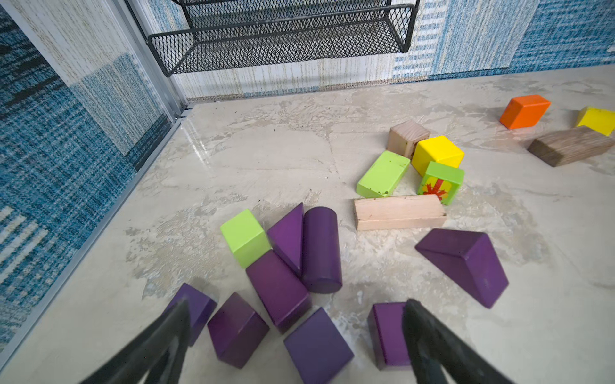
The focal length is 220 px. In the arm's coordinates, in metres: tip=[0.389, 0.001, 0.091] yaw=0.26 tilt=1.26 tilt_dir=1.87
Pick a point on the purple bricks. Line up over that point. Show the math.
Purple bricks: pixel (283, 289)
Where the gripper would land: (306, 334)
Gap right in the picture ≈ -0.017 m
Gap up in the picture ≈ 0.028 m
Picture right, in the arm's axes = (cos(yaw), sin(yaw)) = (cos(0.26), sin(0.26)) = (0.966, 0.257)
Picture up, in the arm's axes = (-sin(yaw), cos(yaw)) = (-0.257, 0.966)
Move = gap right * picture right + gap up * picture up = -0.017 * (0.966, 0.257) + 0.028 * (-0.257, 0.966) = (-0.024, 0.023) m
New position = tip + move = (0.389, 0.001) + (-0.024, 0.023) = (0.365, 0.024) m
Distance to move = sqrt((-0.024)^2 + 0.023^2) = 0.033 m
Lined up before the move (within 0.02 m)? 0.033 >= 0.02, so no
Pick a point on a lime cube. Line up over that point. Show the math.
Lime cube: pixel (244, 237)
Where the gripper would land: (306, 334)
Gap right in the picture ≈ -0.049 m
Gap up in the picture ≈ 0.065 m
Picture right, in the arm's axes = (cos(yaw), sin(yaw)) = (cos(0.26), sin(0.26)) = (0.966, 0.257)
Picture up, in the arm's axes = (-sin(yaw), cos(yaw)) = (-0.257, 0.966)
Move = gap right * picture right + gap up * picture up = -0.049 * (0.966, 0.257) + 0.065 * (-0.257, 0.966) = (-0.064, 0.050) m
New position = tip + move = (0.389, 0.001) + (-0.064, 0.050) = (0.325, 0.051) m
Distance to move = sqrt((-0.064)^2 + 0.050^2) = 0.081 m
Lined up before the move (within 0.02 m)? 0.081 >= 0.02, so no
